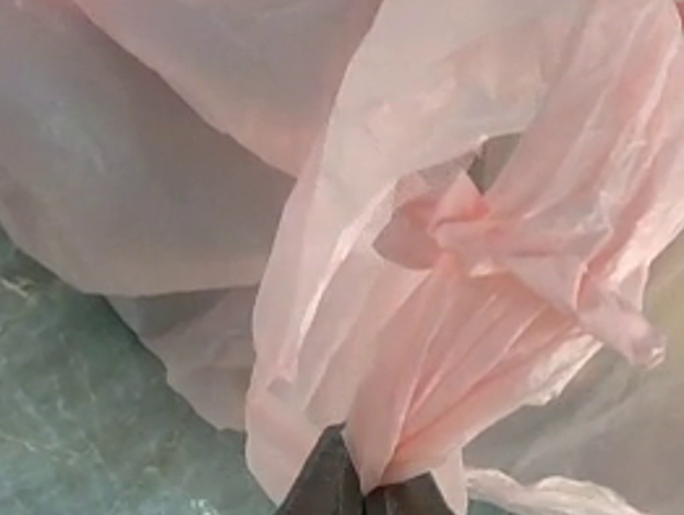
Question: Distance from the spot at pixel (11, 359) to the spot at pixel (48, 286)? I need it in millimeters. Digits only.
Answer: 27

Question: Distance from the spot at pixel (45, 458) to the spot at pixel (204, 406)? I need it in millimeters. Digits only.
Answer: 63

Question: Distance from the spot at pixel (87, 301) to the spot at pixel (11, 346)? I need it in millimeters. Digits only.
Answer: 31

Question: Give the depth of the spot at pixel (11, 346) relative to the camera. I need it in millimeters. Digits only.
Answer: 331

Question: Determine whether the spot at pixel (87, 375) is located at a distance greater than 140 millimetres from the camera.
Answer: yep

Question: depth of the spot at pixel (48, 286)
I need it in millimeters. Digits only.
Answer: 340

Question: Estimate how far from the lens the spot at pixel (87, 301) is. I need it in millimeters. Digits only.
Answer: 350

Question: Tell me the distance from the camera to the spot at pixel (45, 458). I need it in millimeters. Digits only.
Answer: 337

